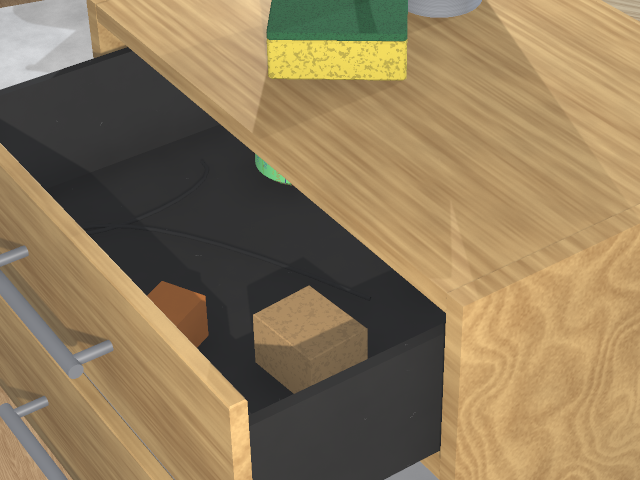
How far back from the lens is the box at pixel x=307, y=339 in cm? Round it. Use a full sentence.
Answer:
The camera sees the box at pixel x=307, y=339 at a depth of 102 cm.
The spot at x=628, y=353 — depth in cm? Round it. Use a full sentence.
Answer:
The camera's distance to the spot at x=628, y=353 comes out to 103 cm.
Which has the lower depth value, the spot at x=10, y=449 or the spot at x=415, y=475? Use a full sentence.
Answer:
Of the spot at x=10, y=449 and the spot at x=415, y=475, the lower depth value goes to the spot at x=415, y=475.
At what distance from the camera does the spot at x=193, y=321 appear in cm? Round it. Use a full sentence.
Answer:
The estimated depth of the spot at x=193, y=321 from the camera is 106 cm.
Of the spot at x=210, y=354 and the spot at x=27, y=26, which has the smaller depth? Use a full sentence.
Answer:
Between the spot at x=210, y=354 and the spot at x=27, y=26, the one that comes first in depth is the spot at x=210, y=354.
Straight-line distance, the box at pixel x=307, y=339 to the spot at x=10, y=449 in cm? Round it. Use a full sentence.
Answer:
The spot at x=10, y=449 lies at a distance from the box at pixel x=307, y=339 of about 158 cm.
